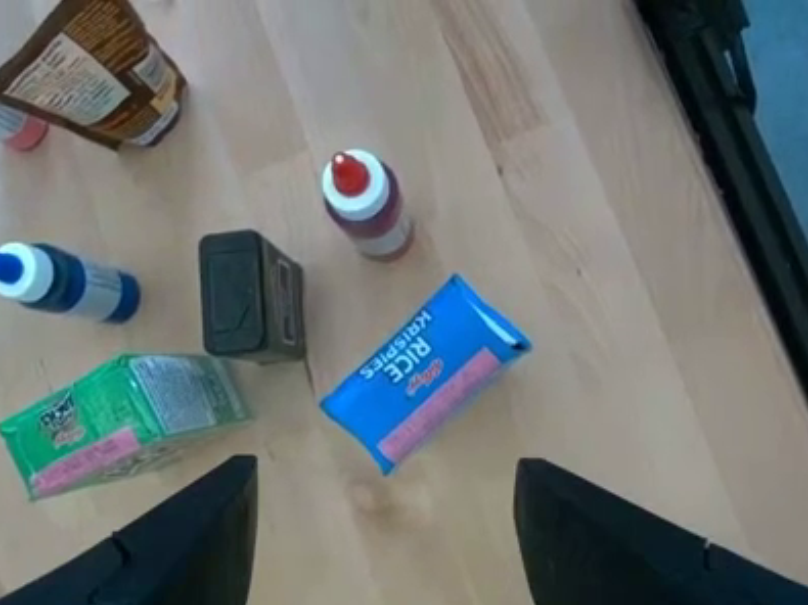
> In a selfie-style mirrored version of this photo, is the blue-capped bottle at pixel (x=41, y=274) on the right side?
Yes
> If the robot must leave behind whichever item appears nearer the top of the photo, which of the green packet at pixel (x=115, y=424) or the blue-capped bottle at pixel (x=41, y=274) does it take?
The green packet
